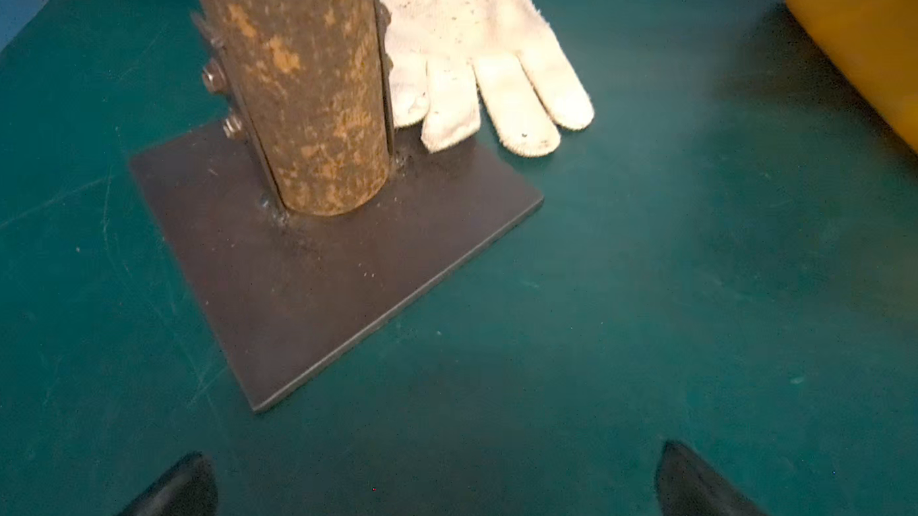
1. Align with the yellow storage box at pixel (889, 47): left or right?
right
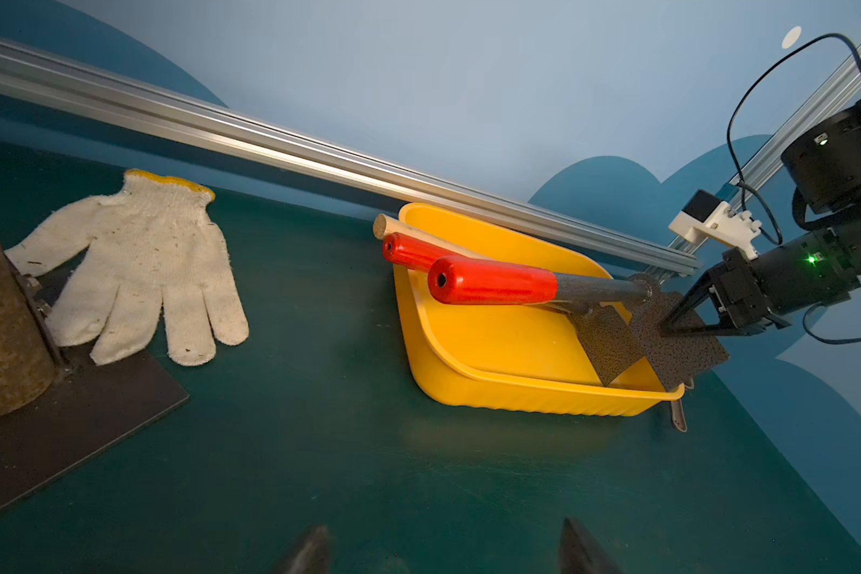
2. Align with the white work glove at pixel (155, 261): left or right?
left
